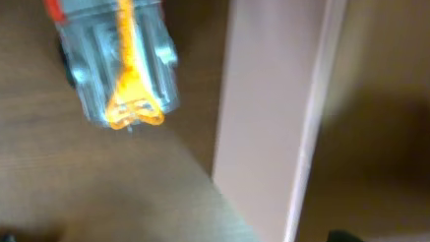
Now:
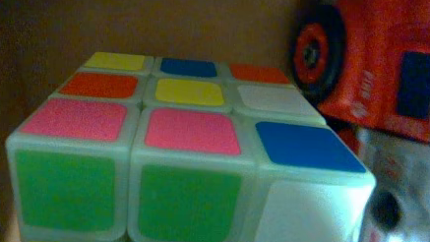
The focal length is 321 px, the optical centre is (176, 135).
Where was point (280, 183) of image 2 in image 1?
out of view
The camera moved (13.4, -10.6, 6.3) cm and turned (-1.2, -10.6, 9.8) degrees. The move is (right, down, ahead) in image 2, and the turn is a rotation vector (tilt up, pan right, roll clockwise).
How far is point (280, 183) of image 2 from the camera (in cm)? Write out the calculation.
Match in image 1: out of view, so can't triangulate
Depth by eye ≈ 4.7 cm
